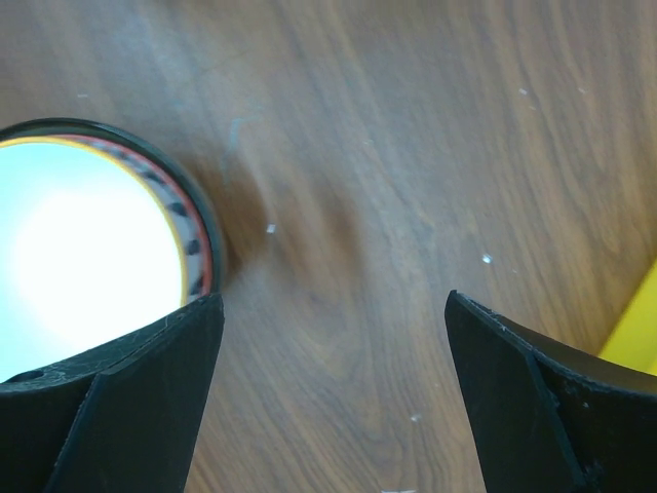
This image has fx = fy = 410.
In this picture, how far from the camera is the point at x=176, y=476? 10.6cm
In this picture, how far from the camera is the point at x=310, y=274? 25.9cm
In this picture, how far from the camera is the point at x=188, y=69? 23.1cm
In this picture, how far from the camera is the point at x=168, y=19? 22.6cm
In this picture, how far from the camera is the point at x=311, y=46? 23.3cm
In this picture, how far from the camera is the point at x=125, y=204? 15.8cm
